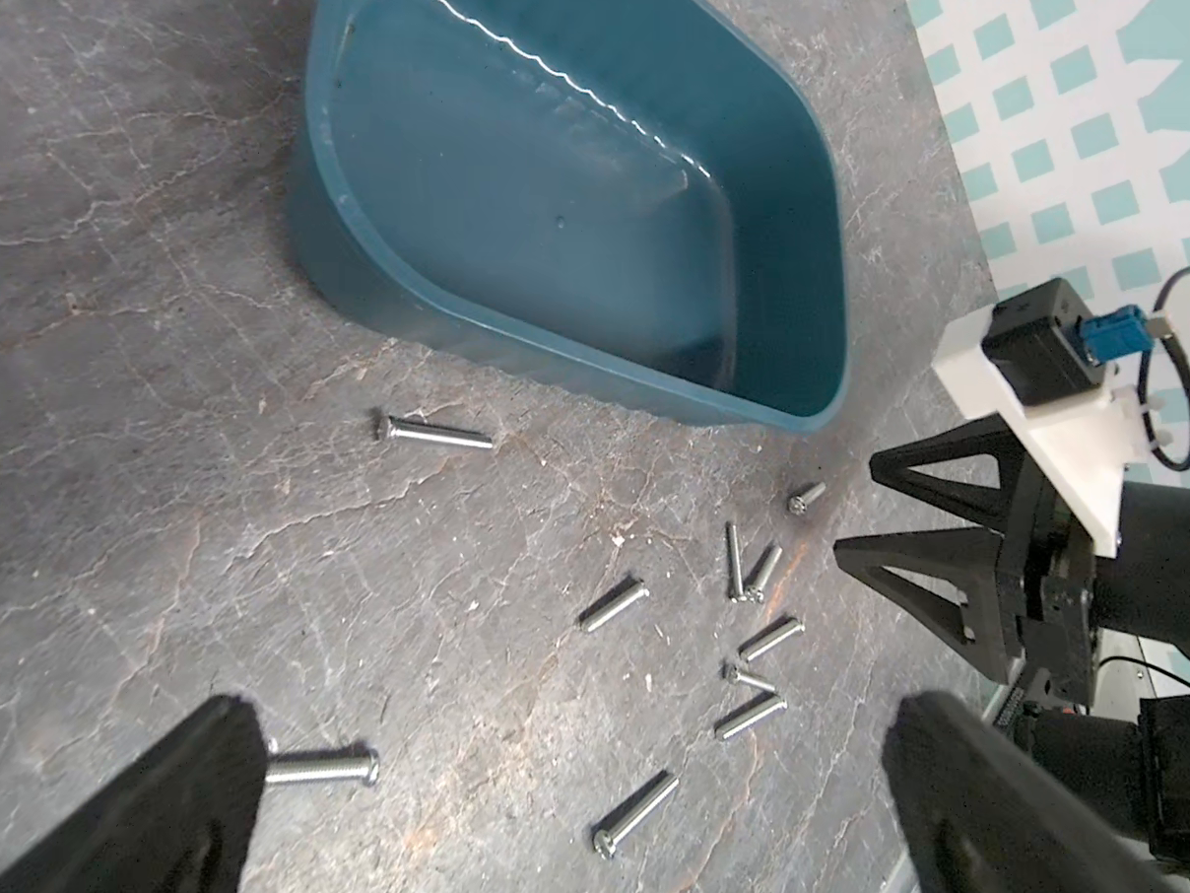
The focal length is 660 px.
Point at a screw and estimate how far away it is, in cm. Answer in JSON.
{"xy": [614, 830], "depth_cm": 23.8}
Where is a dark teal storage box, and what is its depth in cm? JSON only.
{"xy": [561, 172], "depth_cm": 29.2}
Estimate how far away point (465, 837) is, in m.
0.210
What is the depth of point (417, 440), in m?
0.225
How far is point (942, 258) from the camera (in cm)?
54.9
